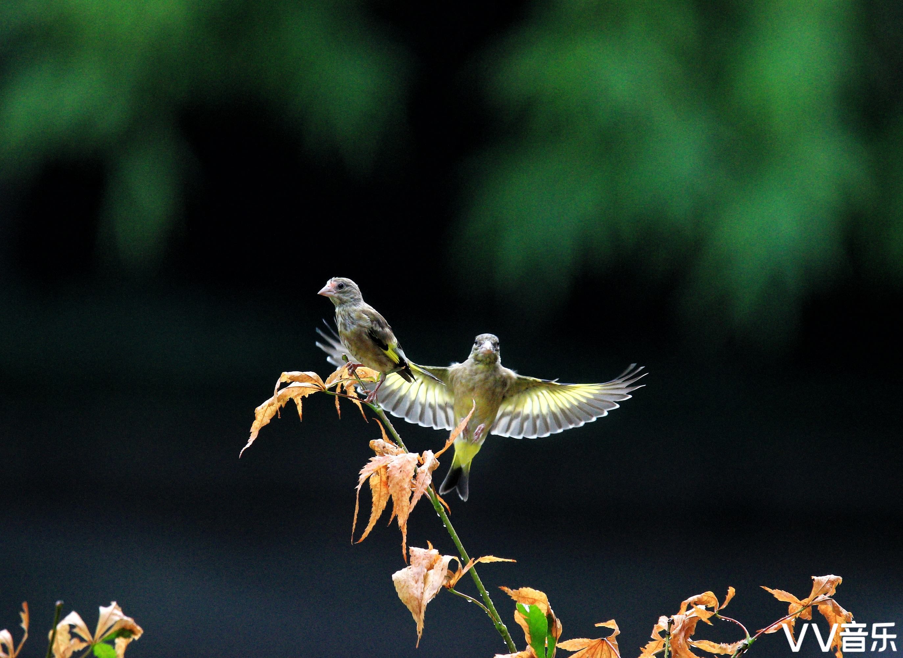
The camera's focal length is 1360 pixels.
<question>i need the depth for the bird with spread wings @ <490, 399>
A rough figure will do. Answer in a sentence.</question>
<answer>Looking through the camera, the bird with spread wings @ <490, 399> is about 94cm away.</answer>
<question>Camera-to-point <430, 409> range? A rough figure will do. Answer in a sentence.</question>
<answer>The camera is separated from point <430, 409> by 98cm.</answer>
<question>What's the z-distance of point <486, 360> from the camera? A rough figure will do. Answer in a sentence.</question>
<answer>The photo places point <486, 360> at a depth of 92cm.</answer>
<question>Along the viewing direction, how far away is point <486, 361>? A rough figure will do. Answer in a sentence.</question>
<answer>The photo places point <486, 361> at a depth of 92cm.</answer>
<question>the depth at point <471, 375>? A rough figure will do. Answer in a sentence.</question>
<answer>Point <471, 375> sits 92cm from the camera.</answer>
